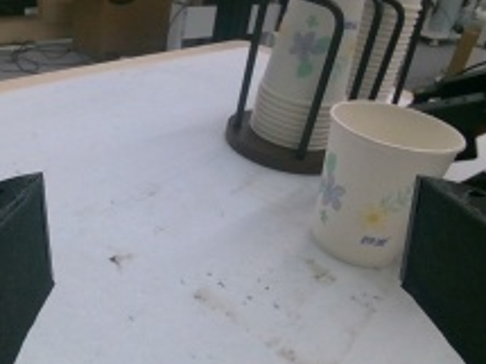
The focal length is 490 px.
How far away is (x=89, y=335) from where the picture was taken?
21.1 cm

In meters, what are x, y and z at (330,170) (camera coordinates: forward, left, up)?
(0.285, -0.048, 0.006)

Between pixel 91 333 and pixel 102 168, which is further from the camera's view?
pixel 102 168

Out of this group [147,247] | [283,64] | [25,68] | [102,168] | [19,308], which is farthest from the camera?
[25,68]

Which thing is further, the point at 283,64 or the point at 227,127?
the point at 227,127

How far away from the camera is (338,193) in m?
0.28

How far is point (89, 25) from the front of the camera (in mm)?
2673

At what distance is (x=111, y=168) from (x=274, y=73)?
0.486 ft

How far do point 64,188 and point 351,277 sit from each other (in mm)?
186

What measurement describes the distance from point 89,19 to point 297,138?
2583mm

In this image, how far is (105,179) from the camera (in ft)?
1.09

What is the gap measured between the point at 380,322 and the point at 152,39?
9.198 ft

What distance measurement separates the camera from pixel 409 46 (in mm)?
488

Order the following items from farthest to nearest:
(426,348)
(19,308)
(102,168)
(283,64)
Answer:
1. (283,64)
2. (102,168)
3. (426,348)
4. (19,308)

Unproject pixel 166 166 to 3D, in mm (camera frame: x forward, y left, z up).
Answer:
(365, 58, 12)

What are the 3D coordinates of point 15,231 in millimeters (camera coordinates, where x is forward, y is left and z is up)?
(80, 39, -8)

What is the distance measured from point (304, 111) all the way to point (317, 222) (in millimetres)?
111

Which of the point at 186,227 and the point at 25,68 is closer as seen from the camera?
the point at 186,227

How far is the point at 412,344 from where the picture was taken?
25.0 centimetres

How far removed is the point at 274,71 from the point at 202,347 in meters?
0.24

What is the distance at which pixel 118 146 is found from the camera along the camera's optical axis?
37.8 centimetres

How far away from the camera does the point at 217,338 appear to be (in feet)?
0.74

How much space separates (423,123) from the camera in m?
0.30
